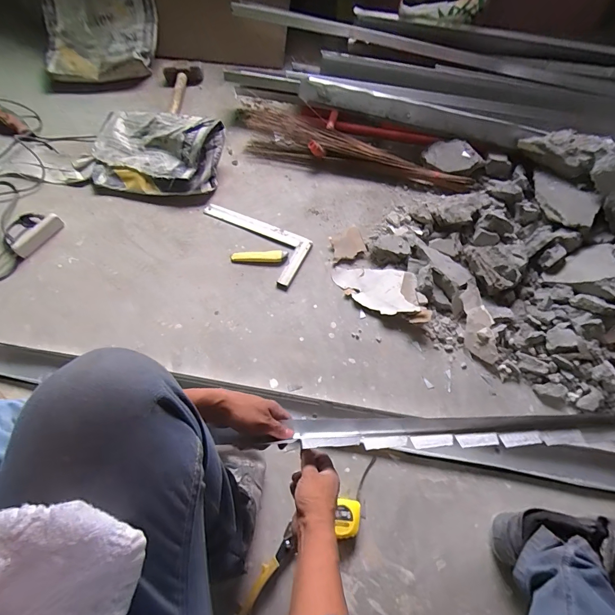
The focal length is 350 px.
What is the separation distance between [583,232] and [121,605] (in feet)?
3.803

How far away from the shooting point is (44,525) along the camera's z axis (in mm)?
216

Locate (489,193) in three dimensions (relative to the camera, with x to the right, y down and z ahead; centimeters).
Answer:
(54.6, -34.3, 103.5)

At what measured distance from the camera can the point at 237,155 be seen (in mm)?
1181

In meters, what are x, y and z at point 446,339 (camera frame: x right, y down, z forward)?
(0.342, 0.079, 0.852)

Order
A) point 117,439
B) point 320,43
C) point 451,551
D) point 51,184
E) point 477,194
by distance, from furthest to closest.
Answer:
point 320,43 > point 51,184 > point 477,194 > point 451,551 > point 117,439

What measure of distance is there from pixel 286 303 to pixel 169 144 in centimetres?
65.9

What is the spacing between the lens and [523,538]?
1.947ft

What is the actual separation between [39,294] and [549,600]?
124.1 cm

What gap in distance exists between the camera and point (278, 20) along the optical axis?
1.209m

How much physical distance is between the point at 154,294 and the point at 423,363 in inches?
28.12

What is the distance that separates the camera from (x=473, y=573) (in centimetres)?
64.8

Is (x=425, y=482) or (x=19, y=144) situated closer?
(x=425, y=482)

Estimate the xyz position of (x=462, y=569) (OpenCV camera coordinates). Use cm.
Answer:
(28.9, 49.0, 65.0)

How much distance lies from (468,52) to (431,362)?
1.102 meters

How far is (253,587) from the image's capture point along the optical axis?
634 mm

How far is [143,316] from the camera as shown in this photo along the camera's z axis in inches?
35.38

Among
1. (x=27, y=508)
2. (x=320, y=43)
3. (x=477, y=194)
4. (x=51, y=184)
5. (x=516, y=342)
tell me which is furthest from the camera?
(x=320, y=43)

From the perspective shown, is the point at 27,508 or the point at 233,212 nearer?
the point at 27,508

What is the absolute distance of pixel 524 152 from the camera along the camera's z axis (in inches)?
40.43

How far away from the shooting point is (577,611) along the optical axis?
0.444 m

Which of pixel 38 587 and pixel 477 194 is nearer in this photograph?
pixel 38 587

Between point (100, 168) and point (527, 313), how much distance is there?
1345 mm
